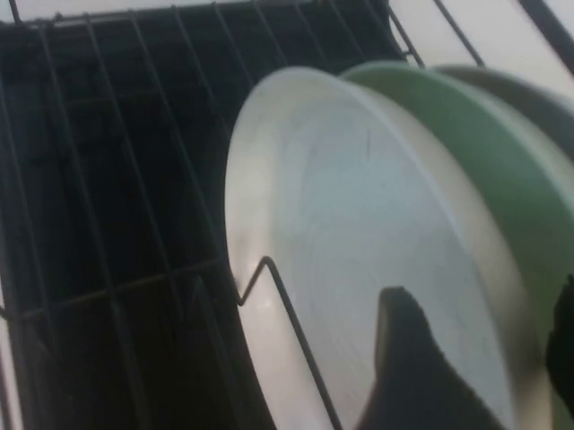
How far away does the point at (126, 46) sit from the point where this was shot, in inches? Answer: 15 in
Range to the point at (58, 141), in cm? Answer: 33 cm
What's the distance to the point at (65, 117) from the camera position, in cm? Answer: 34 cm
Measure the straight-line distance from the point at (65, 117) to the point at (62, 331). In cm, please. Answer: 14 cm
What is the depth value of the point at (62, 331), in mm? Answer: 278 mm
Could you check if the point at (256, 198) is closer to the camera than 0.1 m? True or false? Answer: False
